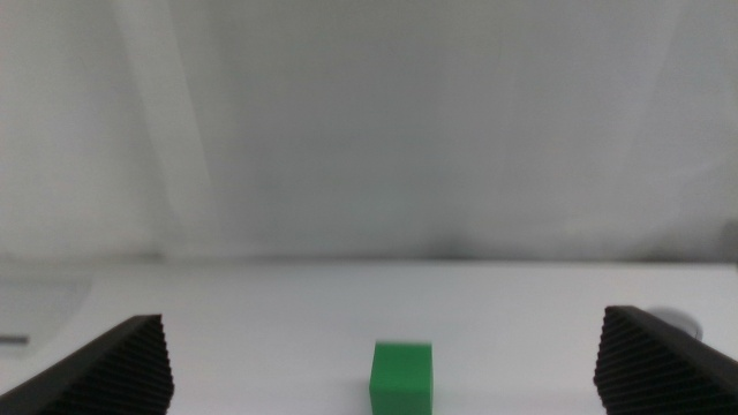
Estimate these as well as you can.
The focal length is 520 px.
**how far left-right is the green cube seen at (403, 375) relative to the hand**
2.3 centimetres to the right.

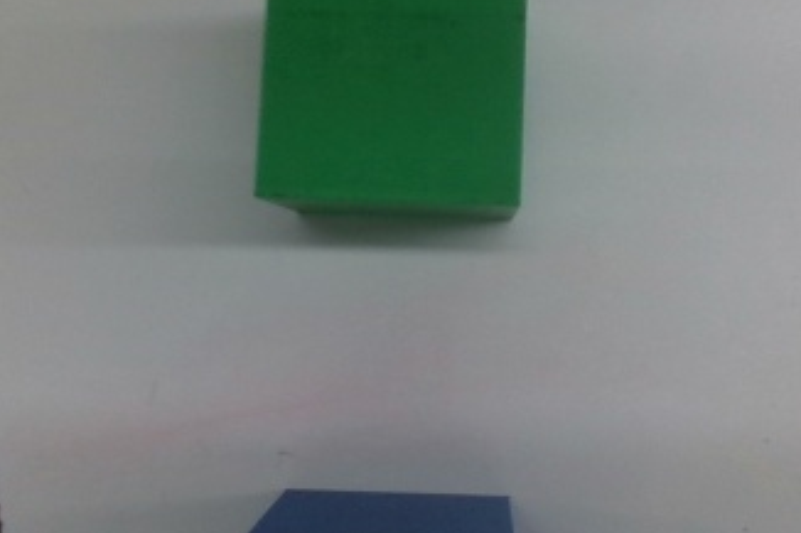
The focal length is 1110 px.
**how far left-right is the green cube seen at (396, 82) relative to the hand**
0.4 centimetres to the left.

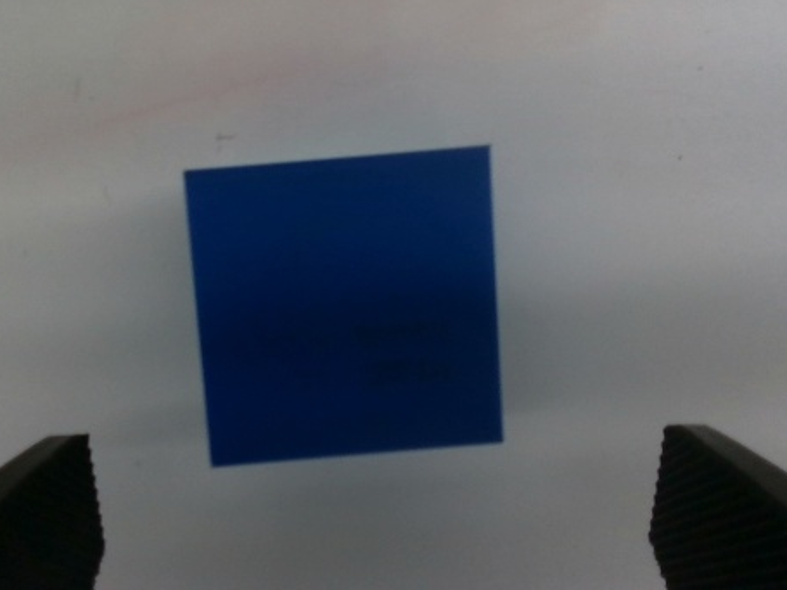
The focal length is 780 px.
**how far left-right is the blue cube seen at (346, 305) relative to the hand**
0.6 centimetres to the left.

